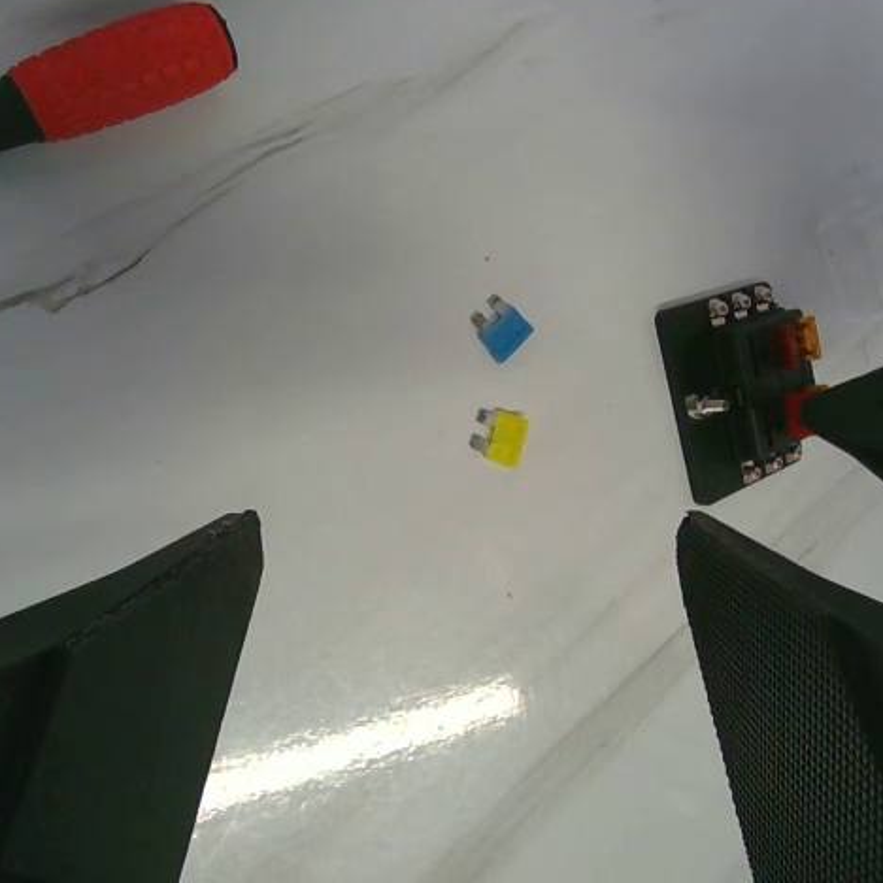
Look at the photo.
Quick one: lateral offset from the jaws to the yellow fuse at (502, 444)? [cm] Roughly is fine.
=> 2 centimeters to the right
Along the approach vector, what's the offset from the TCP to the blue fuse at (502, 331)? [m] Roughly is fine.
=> 0.12 meters
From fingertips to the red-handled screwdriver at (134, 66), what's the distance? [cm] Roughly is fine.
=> 14 centimeters
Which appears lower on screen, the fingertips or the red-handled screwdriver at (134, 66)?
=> the fingertips
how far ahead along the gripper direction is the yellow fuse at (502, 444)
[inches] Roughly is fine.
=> 3 inches
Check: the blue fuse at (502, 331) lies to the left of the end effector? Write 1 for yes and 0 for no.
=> 0
